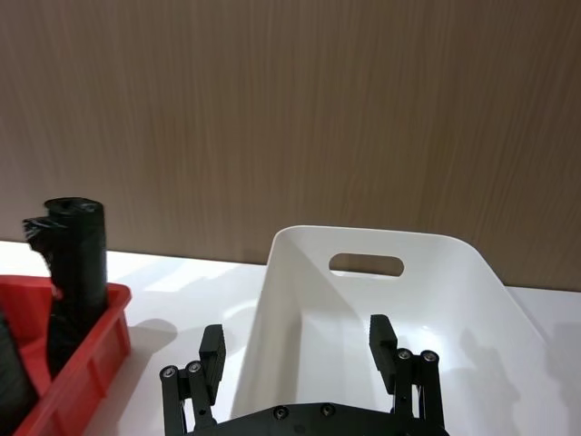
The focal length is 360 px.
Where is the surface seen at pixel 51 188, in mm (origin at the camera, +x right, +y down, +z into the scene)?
(-326, -41, 485)

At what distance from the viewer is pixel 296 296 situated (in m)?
0.401

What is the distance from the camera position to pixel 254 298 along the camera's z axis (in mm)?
443

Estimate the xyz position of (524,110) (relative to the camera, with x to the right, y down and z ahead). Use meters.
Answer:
(0.249, -0.114, 0.375)

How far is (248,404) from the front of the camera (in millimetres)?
228

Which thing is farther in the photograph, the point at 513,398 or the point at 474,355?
the point at 474,355

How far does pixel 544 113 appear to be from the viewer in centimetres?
37.3

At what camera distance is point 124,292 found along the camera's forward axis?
335mm

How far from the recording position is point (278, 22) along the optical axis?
1.191ft

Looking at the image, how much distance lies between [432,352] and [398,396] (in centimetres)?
2.7

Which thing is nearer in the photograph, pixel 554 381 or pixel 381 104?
pixel 554 381

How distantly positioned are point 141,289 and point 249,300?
14.0cm

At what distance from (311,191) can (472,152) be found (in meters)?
0.190

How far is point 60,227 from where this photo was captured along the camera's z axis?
270mm

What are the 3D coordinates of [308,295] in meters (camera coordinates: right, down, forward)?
(0.022, 0.087, 0.405)

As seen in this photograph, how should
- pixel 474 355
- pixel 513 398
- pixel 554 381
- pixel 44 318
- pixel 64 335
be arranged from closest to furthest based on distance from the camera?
pixel 554 381, pixel 513 398, pixel 64 335, pixel 474 355, pixel 44 318

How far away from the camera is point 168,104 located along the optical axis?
1.365 ft

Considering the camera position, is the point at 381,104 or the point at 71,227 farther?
the point at 381,104

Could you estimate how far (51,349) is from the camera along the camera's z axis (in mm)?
304

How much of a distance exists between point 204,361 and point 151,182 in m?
0.370

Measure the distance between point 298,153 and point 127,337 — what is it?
0.271 metres

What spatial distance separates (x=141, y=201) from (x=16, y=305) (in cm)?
18.4

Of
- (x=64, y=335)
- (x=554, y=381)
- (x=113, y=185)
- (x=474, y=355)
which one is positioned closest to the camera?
(x=554, y=381)
